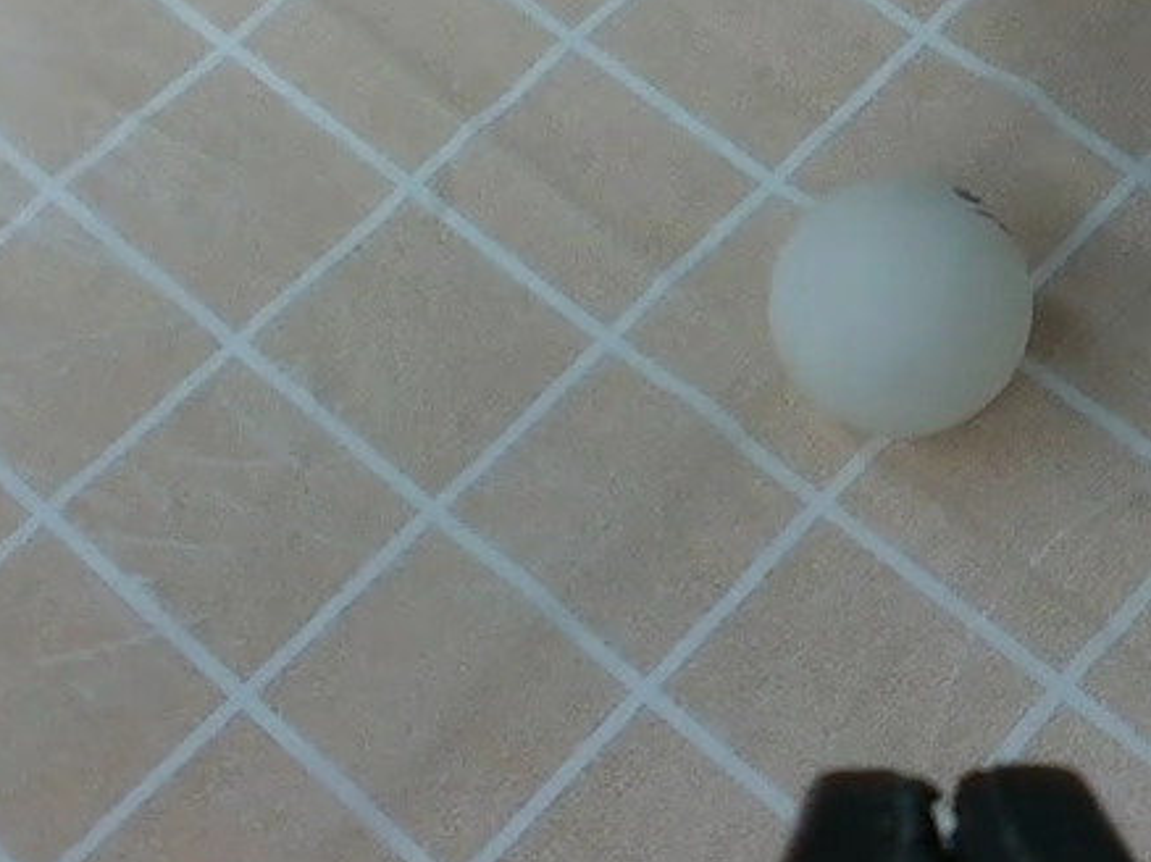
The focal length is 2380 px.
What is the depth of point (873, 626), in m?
0.357
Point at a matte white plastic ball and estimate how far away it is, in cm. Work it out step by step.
Location: (902, 306)
Endpoints: (771, 308), (1031, 308)
Size in pixels = 1031 - 771 = 260 px
Real size ≈ 3.9 cm
Distance from the camera = focal length · real size / size in pixels = 2380 · 3.9 / 260 = 35.7 cm
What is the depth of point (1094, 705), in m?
0.348
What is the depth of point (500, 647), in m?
0.361
